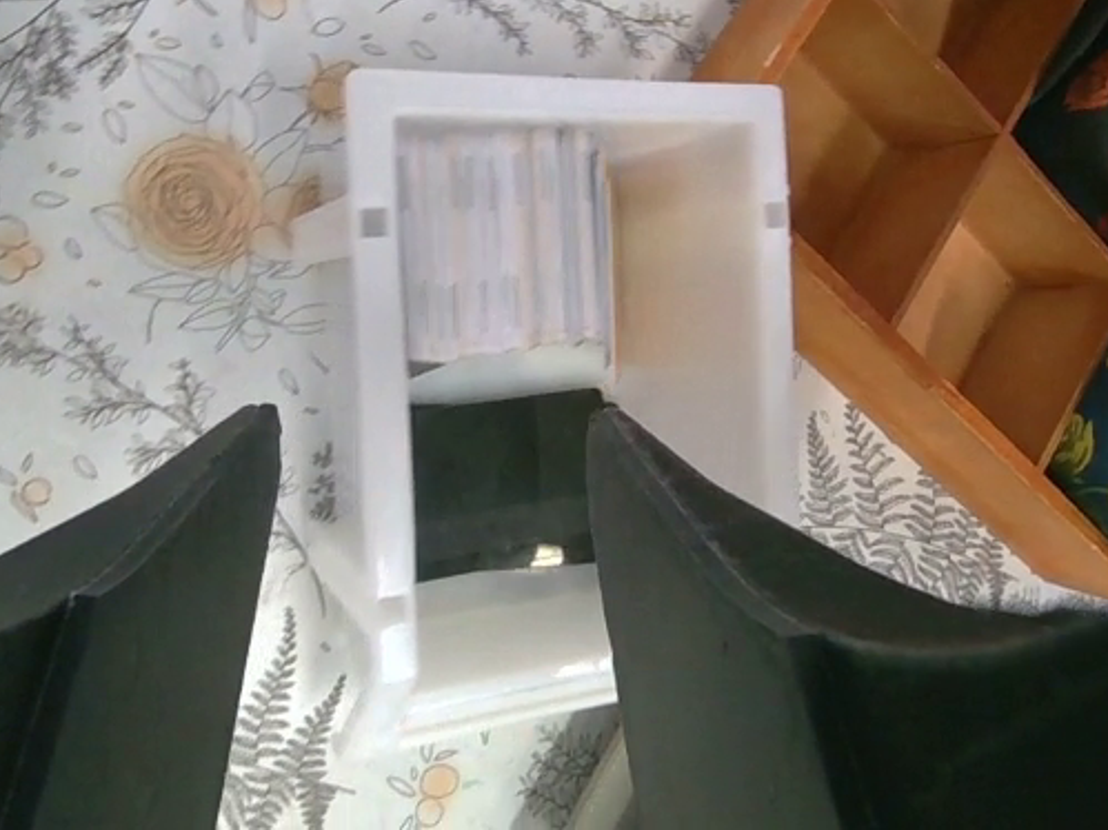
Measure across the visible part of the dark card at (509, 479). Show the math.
Physical span ≈ 5.4 cm
Opposite edges: (502, 400), (517, 566)
Span in the image = √((517 − 502)² + (566 − 400)²) = 167 px
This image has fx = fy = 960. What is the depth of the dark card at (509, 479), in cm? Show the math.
Distance = focal length × physical span ÷ span in the image = 960 × 5.4 ÷ 167 = 31.0 cm
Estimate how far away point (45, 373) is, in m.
0.265
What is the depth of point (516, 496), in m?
0.308
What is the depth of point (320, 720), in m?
0.292
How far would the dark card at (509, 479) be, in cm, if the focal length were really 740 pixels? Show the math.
Distance = focal length × physical span ÷ span in the image = 740 × 5.4 ÷ 167 = 23.9 cm
